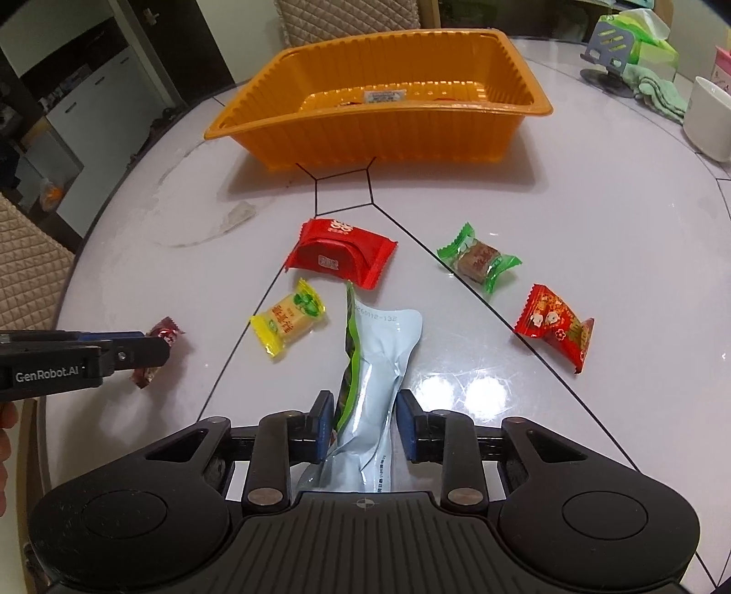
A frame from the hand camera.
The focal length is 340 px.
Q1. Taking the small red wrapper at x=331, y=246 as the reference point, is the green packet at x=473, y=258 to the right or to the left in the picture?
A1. right

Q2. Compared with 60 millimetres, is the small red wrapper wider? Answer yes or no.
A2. No.

